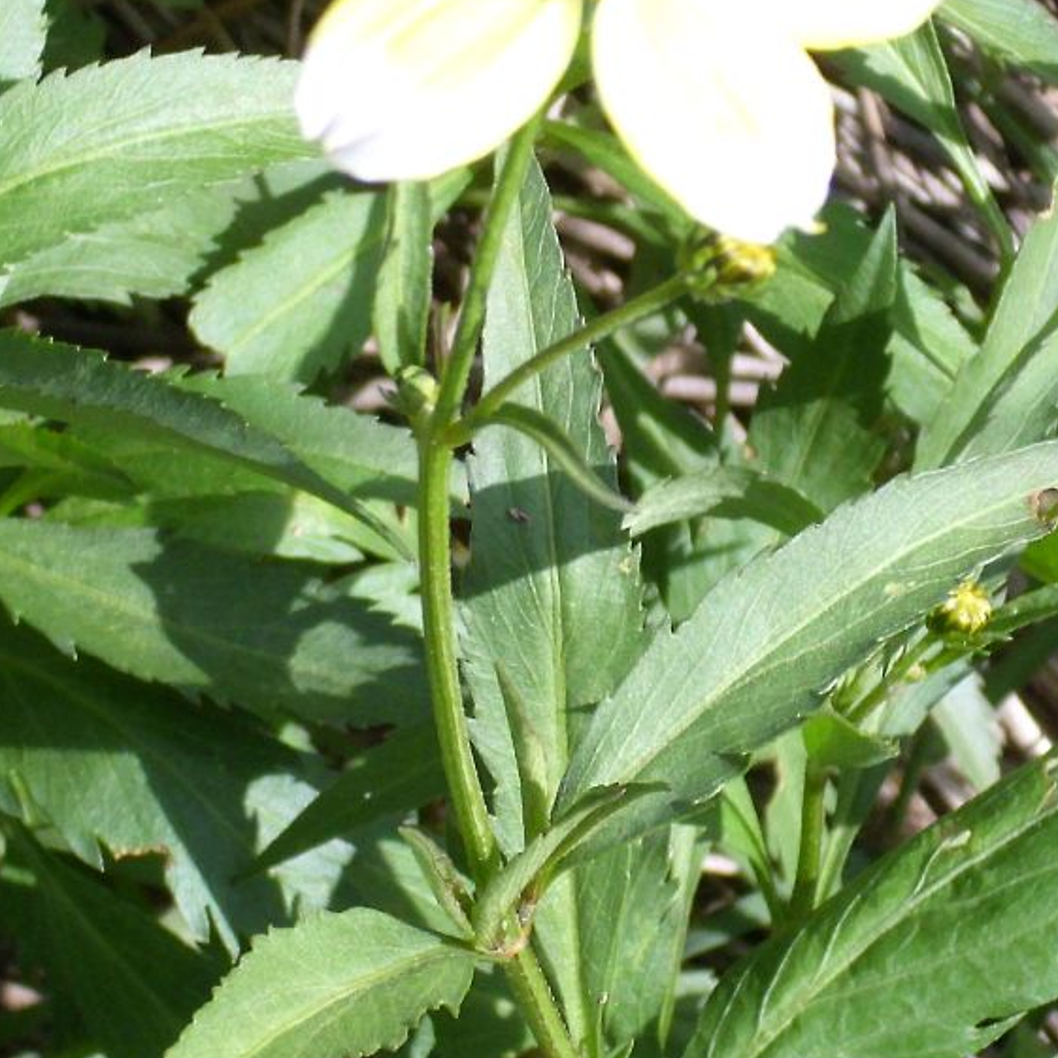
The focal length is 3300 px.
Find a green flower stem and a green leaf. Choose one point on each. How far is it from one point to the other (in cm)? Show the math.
Green flower stem: at (464, 753), depth ≈ 22.2 cm
Green leaf: at (553, 630), depth ≈ 25.7 cm
Gap in the image plane ≈ 1.0 cm
Depth gap = 25.7 - 22.2 = 3.5 cm
Distance = sqrt(gap in the image plane^2 + depth gap^2) = sqrt(1.0^2 + 3.5^2) = 3.6 cm
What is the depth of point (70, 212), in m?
0.256
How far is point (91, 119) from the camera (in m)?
0.260
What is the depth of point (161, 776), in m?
0.274
